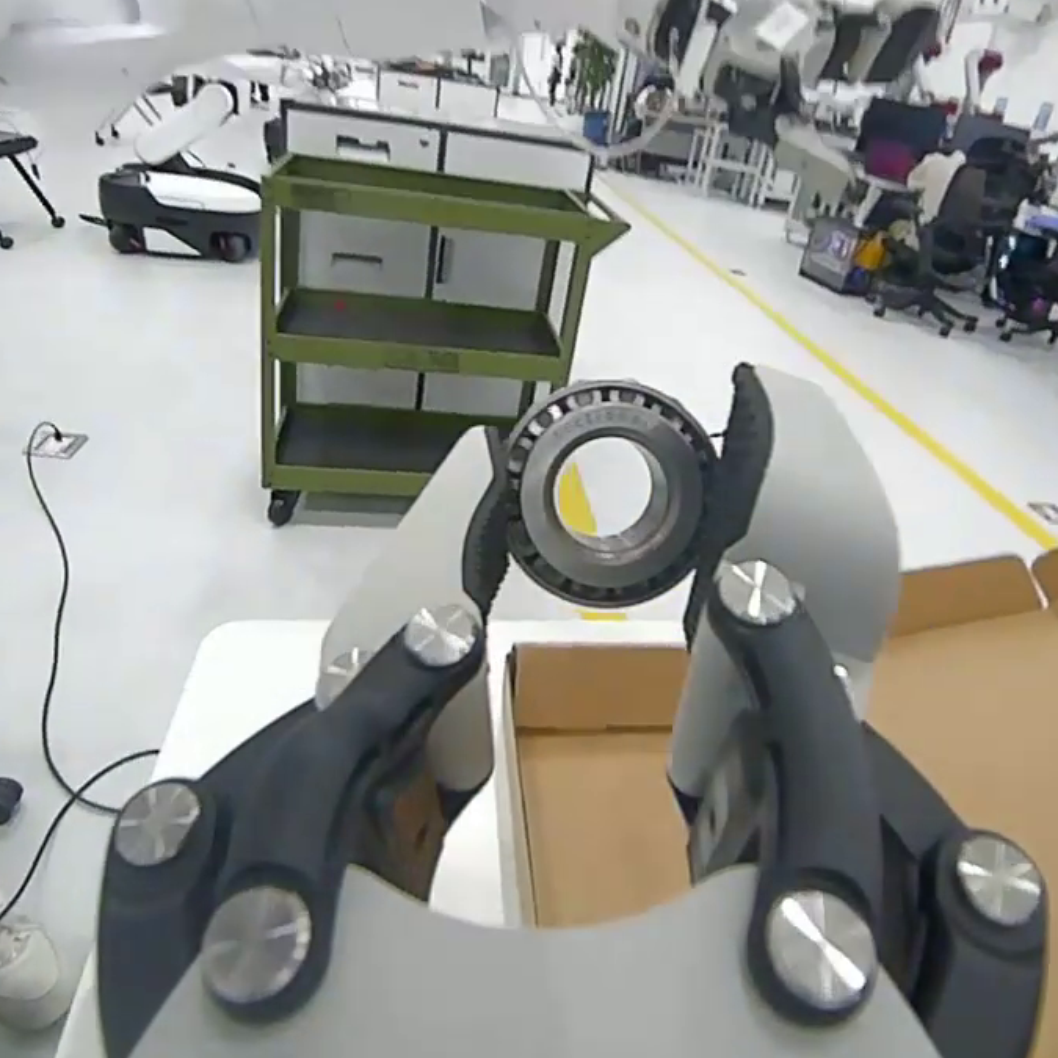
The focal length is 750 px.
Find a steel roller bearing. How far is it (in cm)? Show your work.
Position in the image: (621, 568)
Edges: (612, 383), (612, 607)
Apparent size = 607 - 383 = 224 px
True size: about 3.7 cm
Distance = focal length * true size / apparent size = 750 * 3.7 / 224 = 12.4 cm
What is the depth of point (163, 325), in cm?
252.8
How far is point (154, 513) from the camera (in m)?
1.660
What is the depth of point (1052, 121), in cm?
566.8
